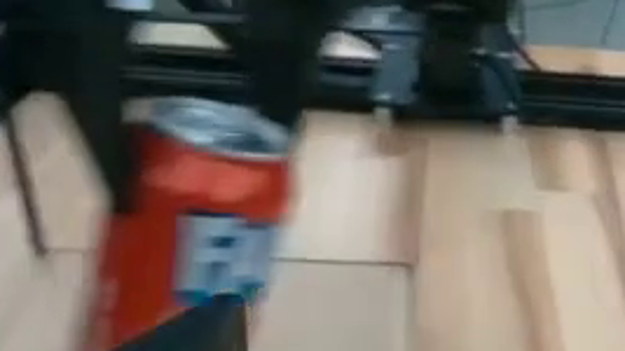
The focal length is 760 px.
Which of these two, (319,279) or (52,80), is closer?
(52,80)

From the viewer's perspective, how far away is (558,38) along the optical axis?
110.45 inches

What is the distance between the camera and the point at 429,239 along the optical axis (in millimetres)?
504

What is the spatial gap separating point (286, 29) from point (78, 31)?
90 millimetres

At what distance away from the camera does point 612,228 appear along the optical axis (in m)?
0.509

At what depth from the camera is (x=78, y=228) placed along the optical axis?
523mm

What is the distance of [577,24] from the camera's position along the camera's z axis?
114.87 inches

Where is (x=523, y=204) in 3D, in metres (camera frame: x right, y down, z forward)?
(0.154, 0.021, 0.537)

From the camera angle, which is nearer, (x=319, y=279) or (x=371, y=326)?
(x=371, y=326)

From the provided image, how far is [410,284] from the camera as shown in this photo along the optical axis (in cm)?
46.4

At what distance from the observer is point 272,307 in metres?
0.449

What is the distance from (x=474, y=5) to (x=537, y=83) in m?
0.112

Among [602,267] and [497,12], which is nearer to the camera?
[602,267]

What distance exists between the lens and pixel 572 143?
1.998 ft

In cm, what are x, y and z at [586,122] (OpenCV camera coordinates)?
(23.6, -4.6, 62.9)

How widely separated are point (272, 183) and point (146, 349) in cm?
18.1

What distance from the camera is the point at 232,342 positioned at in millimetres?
100

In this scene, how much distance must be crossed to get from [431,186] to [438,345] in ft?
0.536

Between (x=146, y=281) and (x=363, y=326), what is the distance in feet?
0.636

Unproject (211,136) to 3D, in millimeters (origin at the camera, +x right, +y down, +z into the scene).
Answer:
(-33, -13, 265)

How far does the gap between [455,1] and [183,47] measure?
0.875 ft

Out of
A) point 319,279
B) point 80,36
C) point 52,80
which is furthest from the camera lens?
point 319,279

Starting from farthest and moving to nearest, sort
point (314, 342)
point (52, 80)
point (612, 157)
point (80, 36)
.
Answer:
1. point (612, 157)
2. point (314, 342)
3. point (52, 80)
4. point (80, 36)
